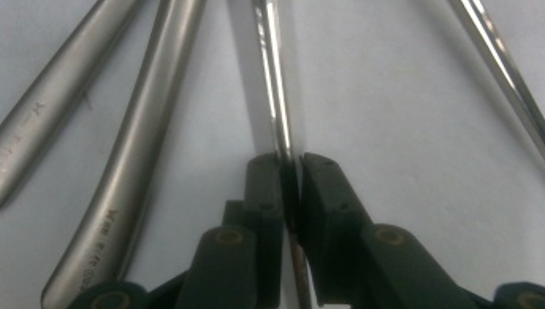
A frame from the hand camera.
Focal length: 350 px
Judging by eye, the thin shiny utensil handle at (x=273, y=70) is 4.2 inches from the camera.
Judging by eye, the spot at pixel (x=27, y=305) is 4.1 inches from the camera.
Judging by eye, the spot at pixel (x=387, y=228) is 2.8 inches from the camera.
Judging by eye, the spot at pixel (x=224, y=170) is 4.3 inches from the camera.
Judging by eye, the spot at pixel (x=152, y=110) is 3.8 inches from the camera.
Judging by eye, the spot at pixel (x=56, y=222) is 4.0 inches from the camera.
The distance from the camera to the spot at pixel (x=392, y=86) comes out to 4.5 inches.
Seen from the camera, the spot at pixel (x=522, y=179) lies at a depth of 5.0 inches.
